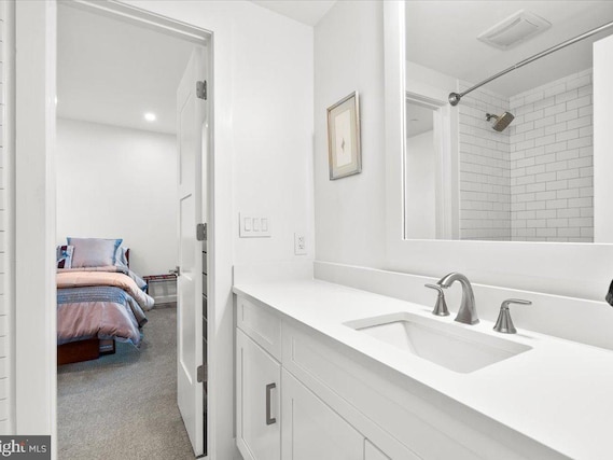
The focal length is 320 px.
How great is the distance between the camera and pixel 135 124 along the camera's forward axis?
15.3 ft

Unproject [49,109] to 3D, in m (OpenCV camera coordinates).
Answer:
(-0.99, -0.46, 1.29)

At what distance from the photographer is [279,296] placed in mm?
1314

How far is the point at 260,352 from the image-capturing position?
127 centimetres

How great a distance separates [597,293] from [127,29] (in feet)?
9.96

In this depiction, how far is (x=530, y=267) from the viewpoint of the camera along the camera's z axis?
2.91 feet

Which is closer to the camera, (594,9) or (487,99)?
(594,9)

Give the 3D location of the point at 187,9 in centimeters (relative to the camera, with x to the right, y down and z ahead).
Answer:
(-55, -103, 154)

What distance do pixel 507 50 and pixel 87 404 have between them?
2.91m

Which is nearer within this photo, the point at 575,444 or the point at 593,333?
the point at 575,444

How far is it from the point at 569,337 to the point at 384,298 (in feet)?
1.99

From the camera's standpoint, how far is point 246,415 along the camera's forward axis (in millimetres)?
1417

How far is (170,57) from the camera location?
2.81 metres

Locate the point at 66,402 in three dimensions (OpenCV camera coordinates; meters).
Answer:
(-1.58, 1.14, 2.20)

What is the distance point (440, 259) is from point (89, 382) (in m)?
2.70

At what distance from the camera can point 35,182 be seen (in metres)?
1.26

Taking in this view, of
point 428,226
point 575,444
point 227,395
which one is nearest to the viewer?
point 575,444

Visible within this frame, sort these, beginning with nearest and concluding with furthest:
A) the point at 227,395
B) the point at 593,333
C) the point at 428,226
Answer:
the point at 593,333, the point at 428,226, the point at 227,395

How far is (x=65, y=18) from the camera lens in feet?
7.40

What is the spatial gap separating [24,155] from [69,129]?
4036 millimetres

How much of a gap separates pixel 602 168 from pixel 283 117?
1449 mm

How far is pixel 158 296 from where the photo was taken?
488cm
